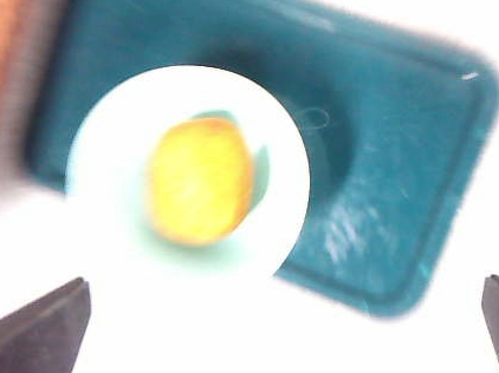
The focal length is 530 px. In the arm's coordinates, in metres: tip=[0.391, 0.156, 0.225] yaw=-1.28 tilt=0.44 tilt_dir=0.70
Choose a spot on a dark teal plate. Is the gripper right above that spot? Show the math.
Dark teal plate: pixel (390, 106)
Where the gripper would land: (346, 226)
Offset right in the picture ~ 0.025 m
Offset up in the picture ~ 0.070 m
Picture right, in the arm's axes = (cos(yaw), sin(yaw)) = (cos(-1.28), sin(-1.28)) = (0.287, -0.958)
Picture up, in the arm's axes = (-sin(yaw), cos(yaw)) = (0.958, 0.287)
Move = offset right * picture right + offset up * picture up = 0.025 * (0.287, -0.958) + 0.070 * (0.958, 0.287) = (0.074, -0.004) m
Goal = tip + move = (0.391, 0.156) + (0.074, -0.004) = (0.465, 0.152) m
Length of the move = sqrt(0.074**2 + (-0.004)**2) = 0.074 m
Lined up (within 0.02 m)? 0.074 >= 0.02, so no
